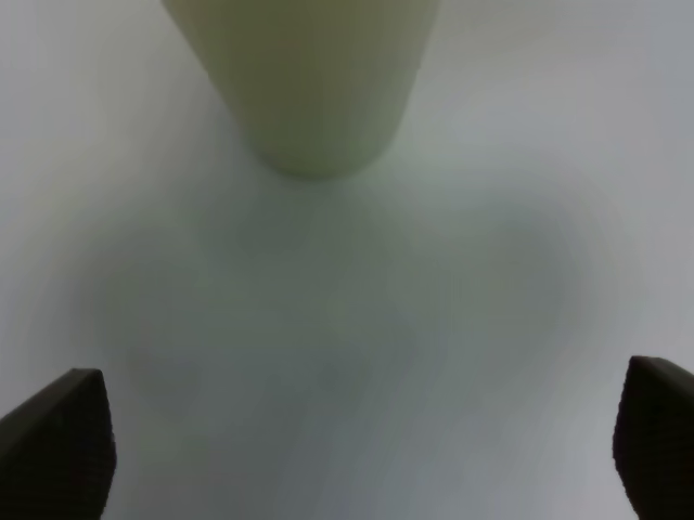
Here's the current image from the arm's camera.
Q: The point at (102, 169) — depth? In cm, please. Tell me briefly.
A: The camera is separated from the point at (102, 169) by 20.4 cm.
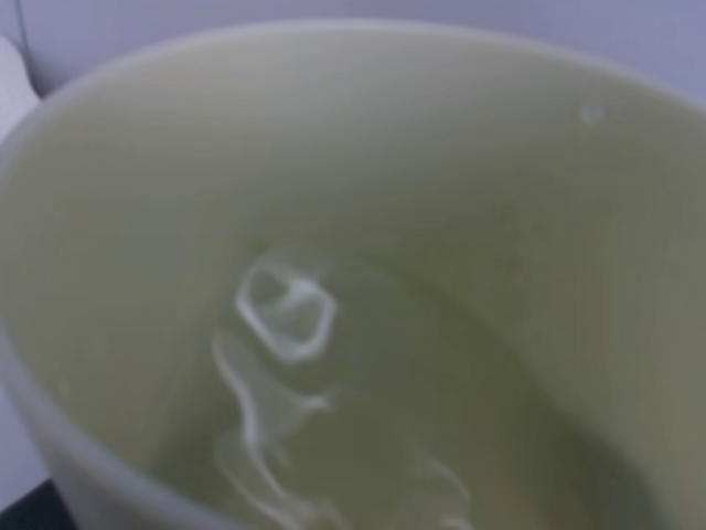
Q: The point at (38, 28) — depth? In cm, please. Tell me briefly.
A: The camera is separated from the point at (38, 28) by 43.5 cm.
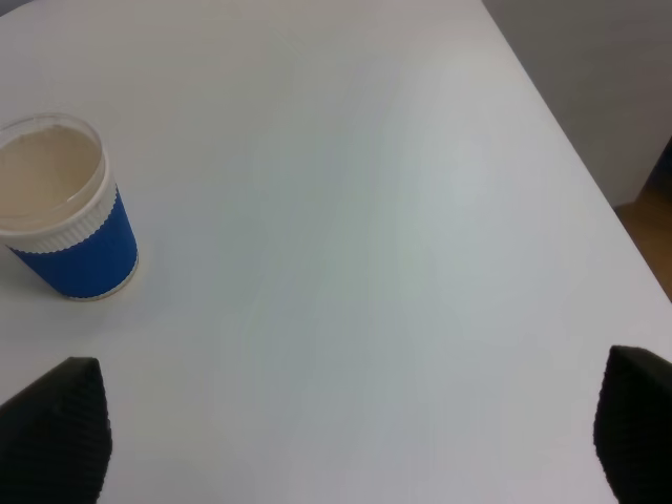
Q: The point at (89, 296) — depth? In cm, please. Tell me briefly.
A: The camera is separated from the point at (89, 296) by 40.3 cm.
